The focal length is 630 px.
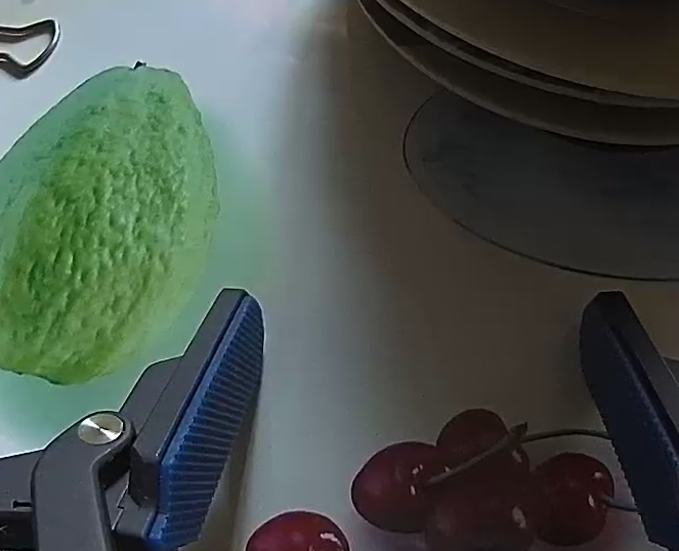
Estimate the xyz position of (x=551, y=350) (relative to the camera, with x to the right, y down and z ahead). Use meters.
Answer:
(0.043, 0.017, 0.124)

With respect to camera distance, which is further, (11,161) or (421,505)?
(11,161)

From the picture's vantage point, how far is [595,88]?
10.7cm

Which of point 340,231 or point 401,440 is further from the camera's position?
point 340,231

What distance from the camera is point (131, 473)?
3.25 inches

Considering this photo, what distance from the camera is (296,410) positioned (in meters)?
0.125

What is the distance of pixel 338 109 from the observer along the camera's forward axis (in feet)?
0.507

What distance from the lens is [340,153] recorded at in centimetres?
14.9

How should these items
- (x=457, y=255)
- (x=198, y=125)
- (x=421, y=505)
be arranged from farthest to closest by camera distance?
(x=198, y=125) > (x=457, y=255) > (x=421, y=505)

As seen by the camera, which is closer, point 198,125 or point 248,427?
point 248,427

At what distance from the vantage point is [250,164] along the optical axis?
0.493ft

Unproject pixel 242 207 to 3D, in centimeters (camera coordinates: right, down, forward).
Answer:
(-2.3, -1.5, 14.6)

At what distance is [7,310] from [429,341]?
101mm

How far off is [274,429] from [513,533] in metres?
0.050

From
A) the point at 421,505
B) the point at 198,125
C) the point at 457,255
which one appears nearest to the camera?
the point at 421,505

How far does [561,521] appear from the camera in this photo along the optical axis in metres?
0.109

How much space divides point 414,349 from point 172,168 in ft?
0.244

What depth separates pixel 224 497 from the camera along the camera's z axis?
11.9cm

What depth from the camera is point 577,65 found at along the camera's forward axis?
11.0 centimetres

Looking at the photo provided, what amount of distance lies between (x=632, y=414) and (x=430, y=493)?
0.042 metres

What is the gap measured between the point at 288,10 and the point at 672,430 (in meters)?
0.150

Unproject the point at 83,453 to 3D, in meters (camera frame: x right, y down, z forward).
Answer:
(-0.035, 0.026, 0.080)
